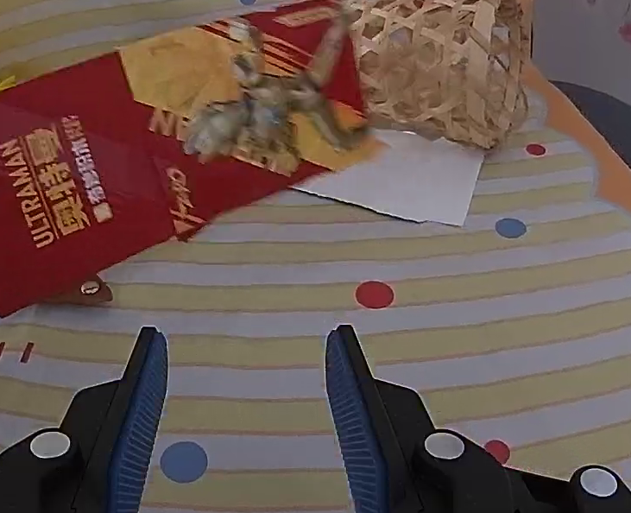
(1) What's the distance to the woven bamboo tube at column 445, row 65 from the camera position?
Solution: 9.4 inches.
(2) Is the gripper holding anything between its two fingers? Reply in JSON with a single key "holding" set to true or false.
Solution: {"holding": false}
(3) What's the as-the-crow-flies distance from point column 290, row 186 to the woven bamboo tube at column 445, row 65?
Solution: 3.8 inches.
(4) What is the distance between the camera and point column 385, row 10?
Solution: 10.2 inches.
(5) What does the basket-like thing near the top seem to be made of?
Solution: Woven bamboo or wicker strips
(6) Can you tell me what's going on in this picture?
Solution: An open two-fingered gripper faces a striped, dotted tablecloth on which lie a red and gold Ultraman packet with a small blurry figure over it, a piece of white paper and a woven basket-like object.
